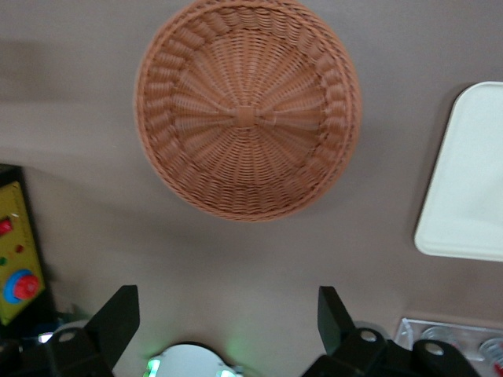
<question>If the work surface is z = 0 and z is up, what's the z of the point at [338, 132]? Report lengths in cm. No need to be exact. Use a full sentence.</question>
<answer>Measured up from the work surface, the point at [338, 132] is at 4 cm.</answer>
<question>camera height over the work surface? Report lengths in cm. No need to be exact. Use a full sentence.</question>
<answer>The lens's height over the work surface is 45 cm.</answer>
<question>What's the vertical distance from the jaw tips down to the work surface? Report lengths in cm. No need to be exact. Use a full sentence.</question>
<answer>The fingertips are 32 cm off the work surface.</answer>
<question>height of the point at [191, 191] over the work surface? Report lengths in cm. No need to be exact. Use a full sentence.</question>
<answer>Measured up from the work surface, the point at [191, 191] is at 5 cm.</answer>
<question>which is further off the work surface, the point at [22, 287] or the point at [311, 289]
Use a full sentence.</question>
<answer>Of the point at [22, 287] and the point at [311, 289], the point at [22, 287] is higher.</answer>
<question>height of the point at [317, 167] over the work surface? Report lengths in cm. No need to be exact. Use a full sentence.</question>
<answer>The point at [317, 167] is 3 cm above the work surface.</answer>
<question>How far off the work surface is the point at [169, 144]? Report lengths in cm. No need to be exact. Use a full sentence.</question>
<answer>The point at [169, 144] is 3 cm above the work surface.</answer>
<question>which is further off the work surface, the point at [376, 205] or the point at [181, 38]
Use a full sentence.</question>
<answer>The one that's higher is the point at [181, 38].</answer>
